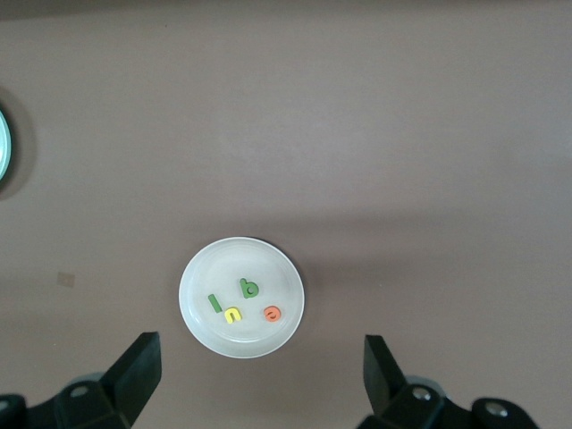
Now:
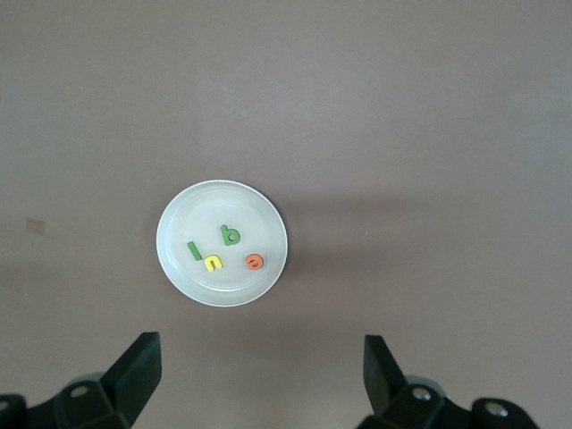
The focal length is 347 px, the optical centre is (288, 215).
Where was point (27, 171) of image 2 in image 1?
[60, 228]
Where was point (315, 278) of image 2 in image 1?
[332, 329]
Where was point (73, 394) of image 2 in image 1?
on the gripper
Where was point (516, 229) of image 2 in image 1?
[529, 279]
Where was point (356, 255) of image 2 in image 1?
[371, 306]
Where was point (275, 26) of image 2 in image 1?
[290, 94]
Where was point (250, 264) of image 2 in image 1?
[268, 316]
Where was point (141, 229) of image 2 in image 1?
[164, 282]
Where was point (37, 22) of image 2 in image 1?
[77, 98]
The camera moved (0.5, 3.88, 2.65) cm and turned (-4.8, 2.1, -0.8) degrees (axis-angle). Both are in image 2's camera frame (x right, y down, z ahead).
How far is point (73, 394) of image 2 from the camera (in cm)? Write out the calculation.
Same point in image 1: it moves with the camera, so can't triangulate
Depth by eye ~ 10.2 cm
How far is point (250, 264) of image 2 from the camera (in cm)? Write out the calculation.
Same point in image 1: (268, 316)
Lens distortion: small
Corrected for the turn = (268, 316) rotated by (4.8, -2.1, 0.8) degrees = (255, 285)
Parallax in y = 285 - 264 = 21 px
Pixels from centre = 285 - 215 = 70 px
Depth = (focal length * move down - pixels from centre * move ahead) / parallax = (347 * 3.88 - 70 * 2.65) / 21 = (1346.36 - 185.5) / 21 = 1160.86 / 21 = 55.3 cm
